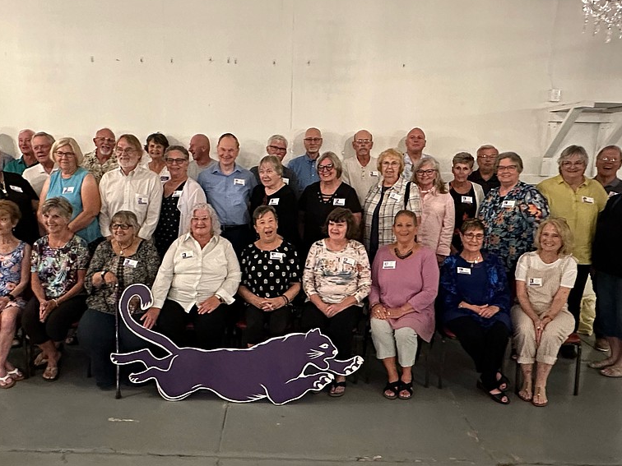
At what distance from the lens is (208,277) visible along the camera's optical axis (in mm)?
3196

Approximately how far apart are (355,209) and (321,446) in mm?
1772

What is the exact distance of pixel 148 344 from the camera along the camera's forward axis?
2.91m

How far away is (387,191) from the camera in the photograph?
3678 mm

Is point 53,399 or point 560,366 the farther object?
point 560,366

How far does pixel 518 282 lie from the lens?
129 inches

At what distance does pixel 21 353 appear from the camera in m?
3.55

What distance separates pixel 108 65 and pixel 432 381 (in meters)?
4.08

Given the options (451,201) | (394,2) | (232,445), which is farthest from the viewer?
(394,2)

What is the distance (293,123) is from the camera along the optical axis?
5014 mm

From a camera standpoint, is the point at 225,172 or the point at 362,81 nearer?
the point at 225,172

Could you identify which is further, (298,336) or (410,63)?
(410,63)

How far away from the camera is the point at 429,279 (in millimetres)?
3198

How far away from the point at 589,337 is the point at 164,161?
3924mm

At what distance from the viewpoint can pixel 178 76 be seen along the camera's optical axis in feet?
16.1

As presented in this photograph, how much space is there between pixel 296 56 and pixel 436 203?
2209 millimetres

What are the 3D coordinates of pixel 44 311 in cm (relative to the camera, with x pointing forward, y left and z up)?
(306, 168, -50)

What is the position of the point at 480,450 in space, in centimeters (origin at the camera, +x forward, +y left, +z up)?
(254, -85, -110)

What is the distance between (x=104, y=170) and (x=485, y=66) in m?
3.68

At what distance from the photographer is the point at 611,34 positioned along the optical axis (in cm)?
511

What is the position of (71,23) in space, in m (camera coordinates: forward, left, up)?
(4.79, 2.28, 1.98)

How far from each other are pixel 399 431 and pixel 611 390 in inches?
64.5

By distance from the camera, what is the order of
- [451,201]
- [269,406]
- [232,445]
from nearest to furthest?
[232,445] → [269,406] → [451,201]
